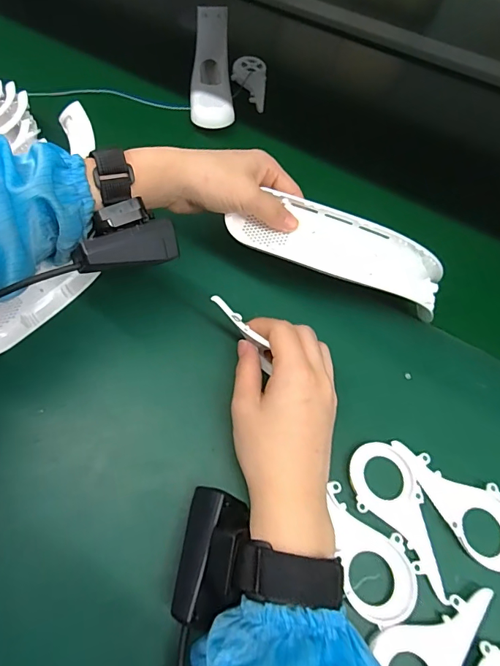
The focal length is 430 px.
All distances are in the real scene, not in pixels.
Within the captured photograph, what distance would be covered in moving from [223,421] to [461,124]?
1.147 metres

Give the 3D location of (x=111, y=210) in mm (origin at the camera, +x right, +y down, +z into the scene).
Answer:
(-94, -85, 266)

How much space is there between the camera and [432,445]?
362 mm

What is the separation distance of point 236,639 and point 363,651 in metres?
0.067

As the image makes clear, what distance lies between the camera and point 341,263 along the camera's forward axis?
36.0cm

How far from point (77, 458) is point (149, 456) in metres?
0.053

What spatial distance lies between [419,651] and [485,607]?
0.165ft

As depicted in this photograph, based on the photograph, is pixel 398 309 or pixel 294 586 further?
pixel 398 309

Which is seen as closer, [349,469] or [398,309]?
[349,469]

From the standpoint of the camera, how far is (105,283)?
0.378m

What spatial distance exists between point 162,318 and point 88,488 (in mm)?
143

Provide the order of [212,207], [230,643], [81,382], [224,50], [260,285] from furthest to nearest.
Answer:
[224,50]
[260,285]
[81,382]
[212,207]
[230,643]

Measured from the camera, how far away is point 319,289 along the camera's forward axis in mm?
386

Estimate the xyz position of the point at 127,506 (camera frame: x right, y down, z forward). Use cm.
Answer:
(-9.0, 11.4, 32.3)

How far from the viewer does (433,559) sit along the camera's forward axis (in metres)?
0.334

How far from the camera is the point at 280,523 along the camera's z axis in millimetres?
282

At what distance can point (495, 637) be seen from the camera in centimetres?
32.1

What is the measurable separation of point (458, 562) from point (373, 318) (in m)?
0.172

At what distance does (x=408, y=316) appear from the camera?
0.398 metres

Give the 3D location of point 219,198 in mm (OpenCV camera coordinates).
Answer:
(-25, -107, 311)

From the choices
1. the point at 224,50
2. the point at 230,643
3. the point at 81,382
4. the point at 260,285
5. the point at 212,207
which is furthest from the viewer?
the point at 224,50

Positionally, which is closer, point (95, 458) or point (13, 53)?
point (95, 458)

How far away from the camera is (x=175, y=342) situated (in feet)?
1.244
